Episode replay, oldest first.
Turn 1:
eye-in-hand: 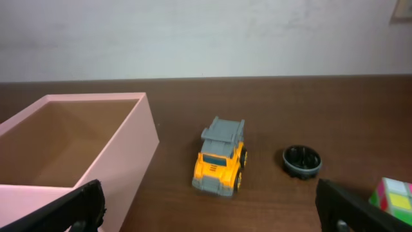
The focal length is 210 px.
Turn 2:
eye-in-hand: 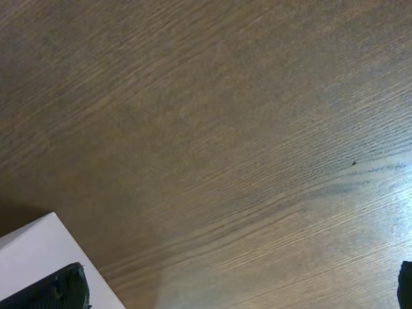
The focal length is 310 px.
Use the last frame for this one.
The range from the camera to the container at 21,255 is 26.3 centimetres.
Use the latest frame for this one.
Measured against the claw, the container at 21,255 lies left.
